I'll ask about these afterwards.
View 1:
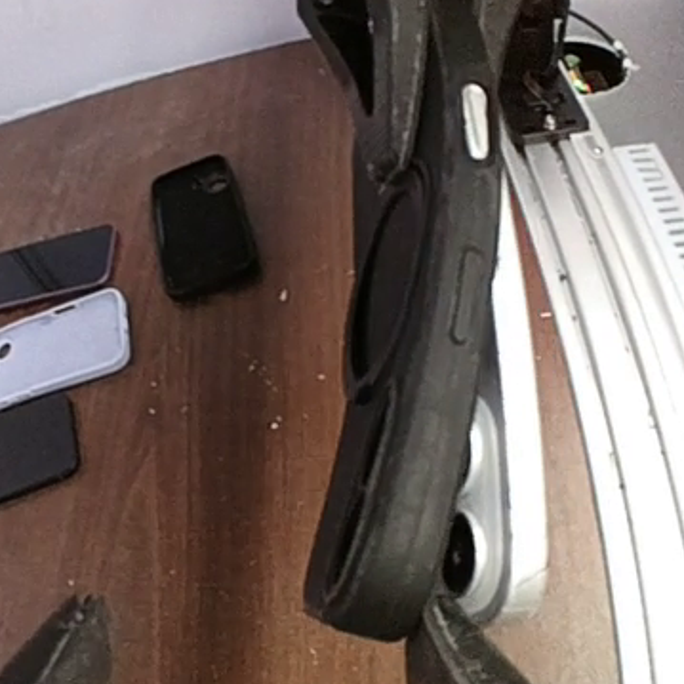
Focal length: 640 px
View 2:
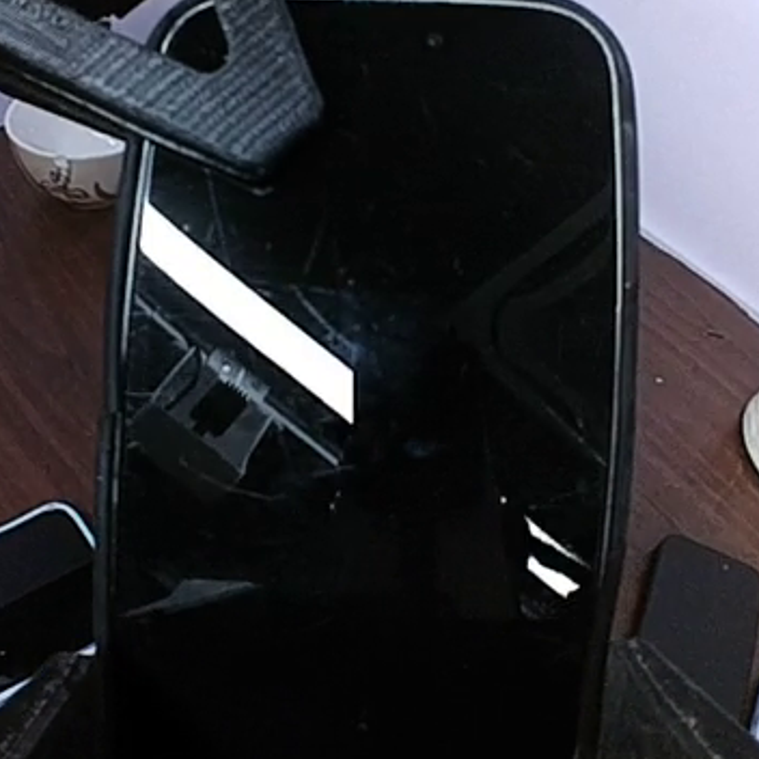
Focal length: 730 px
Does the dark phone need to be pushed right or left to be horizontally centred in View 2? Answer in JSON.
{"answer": "left"}
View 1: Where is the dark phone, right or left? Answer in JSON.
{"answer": "left"}
